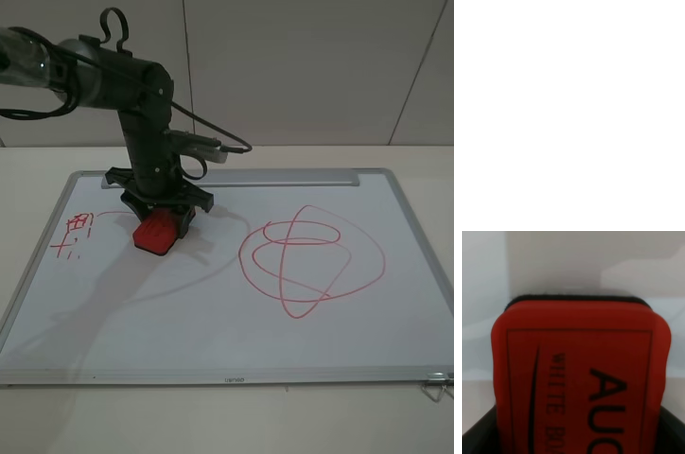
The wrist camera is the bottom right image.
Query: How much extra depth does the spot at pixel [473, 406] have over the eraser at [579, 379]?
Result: The spot at pixel [473, 406] is farther by 28 millimetres.
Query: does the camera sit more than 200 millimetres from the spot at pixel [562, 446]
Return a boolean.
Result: false
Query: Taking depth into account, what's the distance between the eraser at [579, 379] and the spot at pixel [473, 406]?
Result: That's roughly 59 millimetres.
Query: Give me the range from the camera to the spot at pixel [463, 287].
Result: The camera is 88 millimetres from the spot at pixel [463, 287].
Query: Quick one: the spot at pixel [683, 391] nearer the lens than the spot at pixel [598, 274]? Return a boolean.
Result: false
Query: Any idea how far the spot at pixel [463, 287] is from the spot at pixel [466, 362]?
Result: The distance is about 33 millimetres.
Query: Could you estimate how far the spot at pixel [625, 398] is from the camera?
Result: It's 83 millimetres away.
